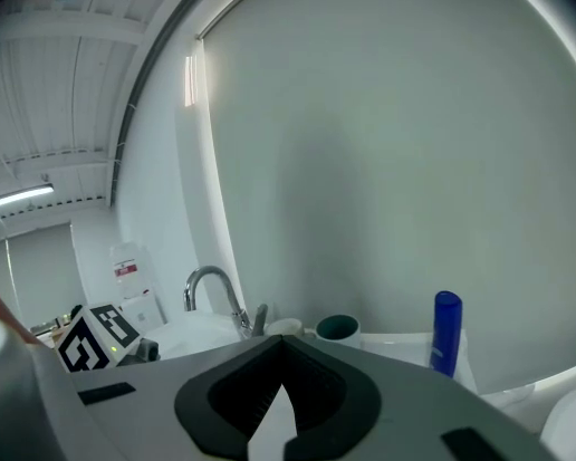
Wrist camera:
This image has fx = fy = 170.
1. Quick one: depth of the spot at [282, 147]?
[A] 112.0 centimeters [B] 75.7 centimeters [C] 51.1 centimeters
[C]
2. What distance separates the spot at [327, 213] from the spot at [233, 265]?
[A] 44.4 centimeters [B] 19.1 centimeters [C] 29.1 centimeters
[A]
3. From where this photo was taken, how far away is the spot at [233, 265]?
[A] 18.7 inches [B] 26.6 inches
[B]
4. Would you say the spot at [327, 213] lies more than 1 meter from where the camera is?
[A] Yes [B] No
[B]
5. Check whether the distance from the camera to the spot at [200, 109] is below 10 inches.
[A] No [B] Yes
[A]
